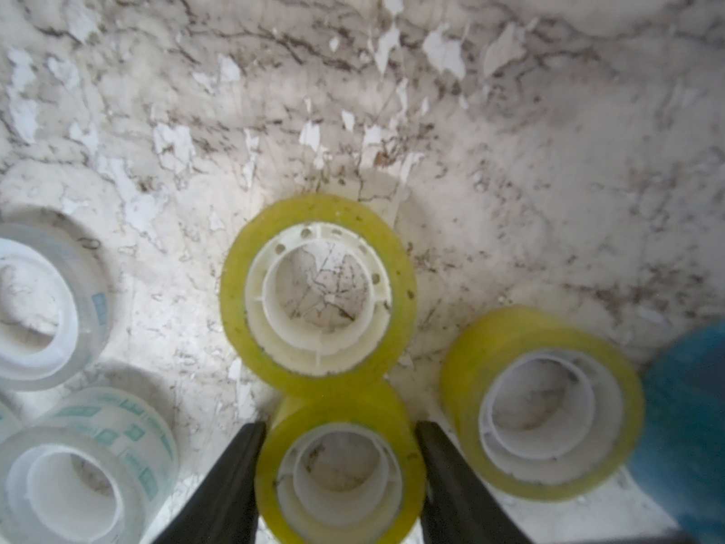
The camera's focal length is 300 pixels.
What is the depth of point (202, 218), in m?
0.088
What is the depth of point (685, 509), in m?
0.079
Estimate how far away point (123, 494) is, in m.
0.087
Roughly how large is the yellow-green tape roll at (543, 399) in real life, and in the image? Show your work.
Actual size ≈ 4.4 cm
Edge pixels: (498, 488), (575, 329)
Size in the image = √((575 - 498)² + (488 - 329)²) = 177 px
